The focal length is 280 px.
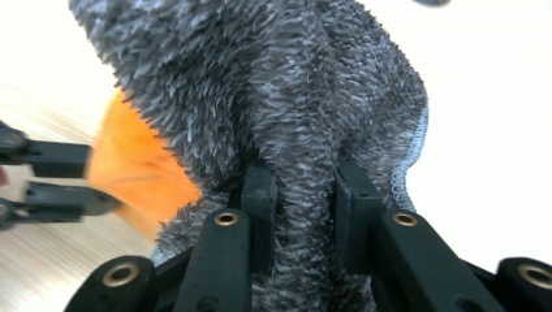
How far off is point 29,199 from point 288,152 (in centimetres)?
11.6

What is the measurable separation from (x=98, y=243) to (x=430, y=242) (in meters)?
0.198

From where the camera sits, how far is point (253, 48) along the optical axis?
7.8 centimetres

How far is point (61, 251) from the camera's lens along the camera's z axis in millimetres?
182

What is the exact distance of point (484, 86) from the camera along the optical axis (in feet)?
0.800

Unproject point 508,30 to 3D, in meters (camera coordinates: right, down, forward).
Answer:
(0.226, -0.122, 0.273)

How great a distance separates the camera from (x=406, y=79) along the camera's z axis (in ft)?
0.358

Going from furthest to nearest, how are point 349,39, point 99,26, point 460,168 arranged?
point 460,168 > point 349,39 > point 99,26

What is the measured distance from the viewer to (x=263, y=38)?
0.253 feet

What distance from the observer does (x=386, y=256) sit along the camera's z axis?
66mm

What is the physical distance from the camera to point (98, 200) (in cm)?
13.1

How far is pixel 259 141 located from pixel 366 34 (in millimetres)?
50

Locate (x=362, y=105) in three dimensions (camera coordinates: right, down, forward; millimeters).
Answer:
(30, -17, 96)

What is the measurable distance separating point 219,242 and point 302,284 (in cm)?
3.4

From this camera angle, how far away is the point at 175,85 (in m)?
0.071

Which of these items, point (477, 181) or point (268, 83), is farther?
point (477, 181)

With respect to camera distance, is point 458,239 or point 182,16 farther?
point 458,239
